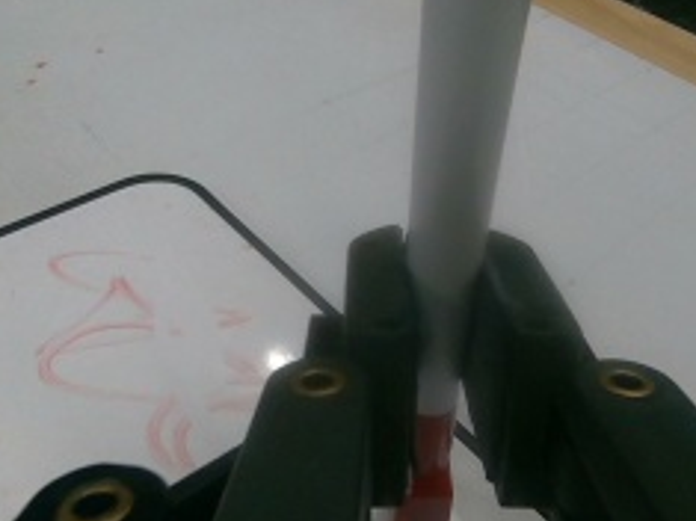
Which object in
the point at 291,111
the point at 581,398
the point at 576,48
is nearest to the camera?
the point at 581,398

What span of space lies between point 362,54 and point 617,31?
17.0cm

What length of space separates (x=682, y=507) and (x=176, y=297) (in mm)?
145

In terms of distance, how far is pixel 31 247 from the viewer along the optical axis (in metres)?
0.187

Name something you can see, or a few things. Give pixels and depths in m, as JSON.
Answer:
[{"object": "red marker", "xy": [460, 161], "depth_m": 0.078}]

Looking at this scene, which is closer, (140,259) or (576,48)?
(140,259)

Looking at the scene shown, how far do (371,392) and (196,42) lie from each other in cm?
24.6

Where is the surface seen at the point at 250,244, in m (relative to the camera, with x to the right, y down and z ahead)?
(-0.029, -0.005, 0.193)

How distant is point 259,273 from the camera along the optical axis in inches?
7.30

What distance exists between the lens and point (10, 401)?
0.152 meters

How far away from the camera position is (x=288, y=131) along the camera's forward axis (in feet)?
0.789

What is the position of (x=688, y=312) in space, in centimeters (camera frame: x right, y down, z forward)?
(10.4, 1.6, 19.0)

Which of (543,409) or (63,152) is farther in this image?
(63,152)

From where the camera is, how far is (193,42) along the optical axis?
281 mm

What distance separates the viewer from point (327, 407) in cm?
6.8

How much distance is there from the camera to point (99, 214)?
0.648ft

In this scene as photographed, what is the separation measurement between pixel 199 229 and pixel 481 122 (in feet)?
0.448

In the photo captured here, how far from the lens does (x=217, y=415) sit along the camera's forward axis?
0.499ft
